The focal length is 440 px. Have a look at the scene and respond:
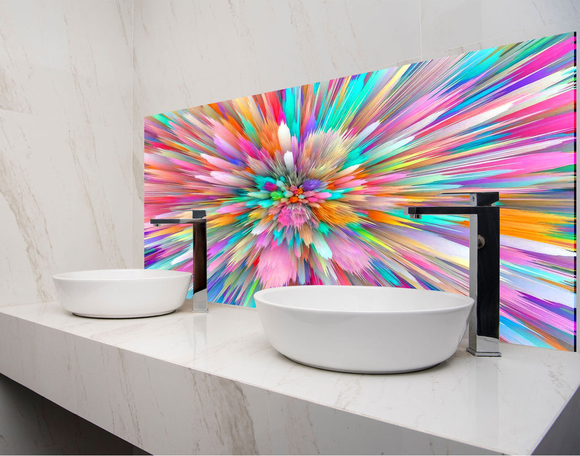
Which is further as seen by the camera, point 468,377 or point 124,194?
point 124,194

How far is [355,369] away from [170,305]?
31.0 inches

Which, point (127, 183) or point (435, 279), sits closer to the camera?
point (435, 279)

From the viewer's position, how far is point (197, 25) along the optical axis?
170 cm

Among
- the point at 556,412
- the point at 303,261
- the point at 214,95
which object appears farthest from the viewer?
the point at 214,95

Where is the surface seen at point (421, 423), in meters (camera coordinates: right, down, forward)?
(0.19, 0.28, 0.62)

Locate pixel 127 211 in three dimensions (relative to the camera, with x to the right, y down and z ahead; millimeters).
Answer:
(-723, -74, 1948)

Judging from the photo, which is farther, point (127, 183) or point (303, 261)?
point (127, 183)

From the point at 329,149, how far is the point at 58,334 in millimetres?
936

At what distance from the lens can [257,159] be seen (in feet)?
4.88

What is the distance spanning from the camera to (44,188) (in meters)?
1.68

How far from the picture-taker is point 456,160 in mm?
1121

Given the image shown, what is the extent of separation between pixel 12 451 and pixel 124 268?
77 centimetres

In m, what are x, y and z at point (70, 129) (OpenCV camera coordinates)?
(-0.88, -0.40, 1.77)

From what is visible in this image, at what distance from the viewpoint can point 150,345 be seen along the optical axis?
3.48ft

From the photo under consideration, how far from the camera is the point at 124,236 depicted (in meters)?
1.94

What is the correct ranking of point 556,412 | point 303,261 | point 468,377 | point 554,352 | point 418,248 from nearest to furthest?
point 556,412
point 468,377
point 554,352
point 418,248
point 303,261

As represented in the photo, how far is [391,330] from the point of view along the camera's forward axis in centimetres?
77

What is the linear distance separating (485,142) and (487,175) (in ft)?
0.27

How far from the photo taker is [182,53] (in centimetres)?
175

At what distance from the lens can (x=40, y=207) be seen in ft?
5.47

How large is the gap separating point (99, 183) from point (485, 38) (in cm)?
153

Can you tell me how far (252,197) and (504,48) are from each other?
0.85 metres
